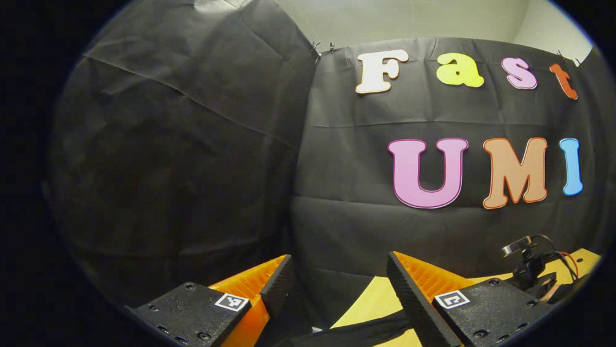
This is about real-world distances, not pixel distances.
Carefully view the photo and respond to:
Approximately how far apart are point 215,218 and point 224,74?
0.400m

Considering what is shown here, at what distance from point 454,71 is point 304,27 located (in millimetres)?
1790

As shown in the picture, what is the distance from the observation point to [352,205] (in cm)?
73.7

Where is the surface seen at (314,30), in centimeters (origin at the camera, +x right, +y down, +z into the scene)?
(-0.6, -177.5, 158.7)

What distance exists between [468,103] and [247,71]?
0.830 meters

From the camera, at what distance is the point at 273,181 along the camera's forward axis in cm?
67.2

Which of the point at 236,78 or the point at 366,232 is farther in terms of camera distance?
the point at 366,232

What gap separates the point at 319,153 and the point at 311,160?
1.88 inches

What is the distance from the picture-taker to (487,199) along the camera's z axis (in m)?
0.470

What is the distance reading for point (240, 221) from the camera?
0.500 meters

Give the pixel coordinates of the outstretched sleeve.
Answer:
(351,336)

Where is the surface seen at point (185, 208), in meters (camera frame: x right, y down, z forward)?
(-0.257, 0.086, 0.341)

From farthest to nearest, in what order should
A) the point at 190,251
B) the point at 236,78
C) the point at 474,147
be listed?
1. the point at 474,147
2. the point at 236,78
3. the point at 190,251

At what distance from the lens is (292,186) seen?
837 mm

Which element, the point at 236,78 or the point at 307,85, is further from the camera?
the point at 307,85

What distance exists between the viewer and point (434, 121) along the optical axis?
0.617 metres

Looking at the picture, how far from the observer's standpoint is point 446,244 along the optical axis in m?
0.534

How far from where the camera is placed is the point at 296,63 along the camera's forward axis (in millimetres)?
750
